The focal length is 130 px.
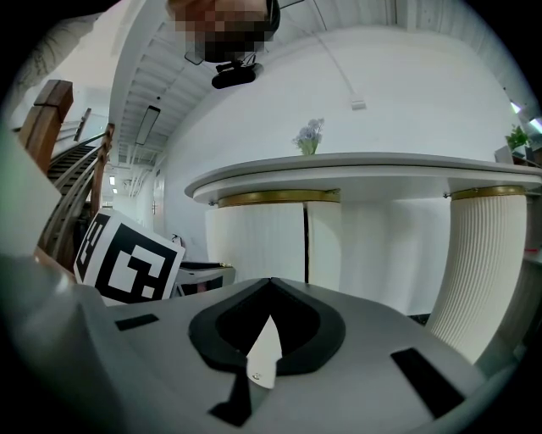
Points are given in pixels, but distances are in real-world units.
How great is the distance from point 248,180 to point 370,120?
81.7cm

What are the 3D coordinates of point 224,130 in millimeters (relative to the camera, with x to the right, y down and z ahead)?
(-456, -827, 1086)

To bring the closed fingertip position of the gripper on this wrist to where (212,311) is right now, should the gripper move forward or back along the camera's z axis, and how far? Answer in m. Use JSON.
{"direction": "back", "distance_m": 0.054}

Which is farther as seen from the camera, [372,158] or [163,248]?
[372,158]

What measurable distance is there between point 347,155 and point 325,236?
0.539ft

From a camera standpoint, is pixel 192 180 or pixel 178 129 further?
pixel 178 129

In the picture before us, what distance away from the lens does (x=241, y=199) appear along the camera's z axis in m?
0.234

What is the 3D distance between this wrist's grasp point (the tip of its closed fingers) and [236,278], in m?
0.129

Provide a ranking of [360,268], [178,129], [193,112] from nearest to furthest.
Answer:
[360,268] < [193,112] < [178,129]

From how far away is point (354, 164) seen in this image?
144mm

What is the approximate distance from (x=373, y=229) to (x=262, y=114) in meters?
1.097

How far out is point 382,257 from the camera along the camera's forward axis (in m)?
0.500

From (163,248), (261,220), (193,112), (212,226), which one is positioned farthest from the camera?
(193,112)

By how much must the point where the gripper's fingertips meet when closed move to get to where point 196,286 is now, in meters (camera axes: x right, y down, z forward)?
(-0.082, 0.032, 0.024)

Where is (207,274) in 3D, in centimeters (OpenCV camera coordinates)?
(-8.3, 7.6, 14.7)

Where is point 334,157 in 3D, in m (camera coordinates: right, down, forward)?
(0.078, -0.071, 0.140)

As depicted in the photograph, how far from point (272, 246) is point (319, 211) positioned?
0.116 metres

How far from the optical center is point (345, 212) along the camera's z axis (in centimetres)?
59.5

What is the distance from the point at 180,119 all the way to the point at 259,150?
88.24 inches

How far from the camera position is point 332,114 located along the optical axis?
61.3 cm

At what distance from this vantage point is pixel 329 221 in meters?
0.252

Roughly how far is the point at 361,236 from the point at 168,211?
256.6cm

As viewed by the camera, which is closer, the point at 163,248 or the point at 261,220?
the point at 163,248

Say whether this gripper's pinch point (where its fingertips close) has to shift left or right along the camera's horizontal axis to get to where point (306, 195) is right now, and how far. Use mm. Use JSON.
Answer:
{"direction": "right", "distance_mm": 73}

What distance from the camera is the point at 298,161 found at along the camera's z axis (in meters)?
0.154

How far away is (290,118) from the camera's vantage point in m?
0.751

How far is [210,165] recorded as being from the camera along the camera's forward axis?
1.184 m
